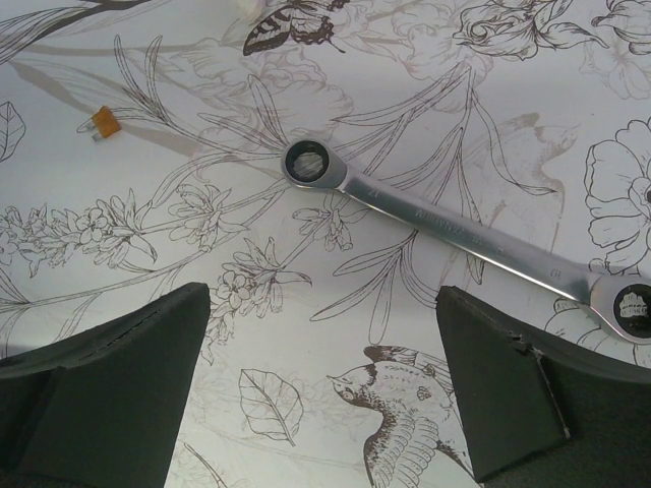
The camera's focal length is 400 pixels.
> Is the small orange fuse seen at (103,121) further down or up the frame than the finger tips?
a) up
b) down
a
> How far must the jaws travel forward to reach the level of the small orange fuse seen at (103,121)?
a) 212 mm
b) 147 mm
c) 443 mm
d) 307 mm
b
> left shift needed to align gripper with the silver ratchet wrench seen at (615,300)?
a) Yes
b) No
b
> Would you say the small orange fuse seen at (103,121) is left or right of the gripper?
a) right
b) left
b
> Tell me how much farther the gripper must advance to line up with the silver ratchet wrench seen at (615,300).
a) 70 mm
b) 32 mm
b
